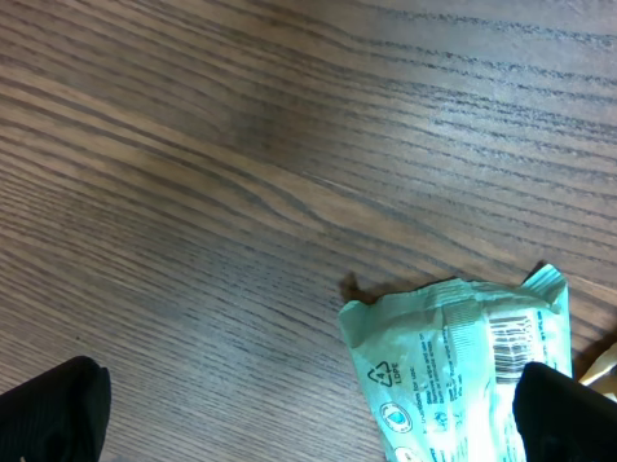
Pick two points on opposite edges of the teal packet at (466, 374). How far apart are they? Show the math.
Actual size ≈ 7.3 cm
Edge pixels: (363, 390), (569, 359)
Size in pixels = √((569 − 363)² + (390 − 359)²) = 208 px
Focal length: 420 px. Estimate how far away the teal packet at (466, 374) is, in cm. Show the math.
Depth = focal length × actual size / size in pixels = 420 × 7.3 / 208 = 14.7 cm
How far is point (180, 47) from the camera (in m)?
0.149
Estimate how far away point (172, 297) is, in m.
0.178
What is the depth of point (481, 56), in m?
0.139
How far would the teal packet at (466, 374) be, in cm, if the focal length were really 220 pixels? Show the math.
Depth = focal length × actual size / size in pixels = 220 × 7.3 / 208 = 7.7 cm
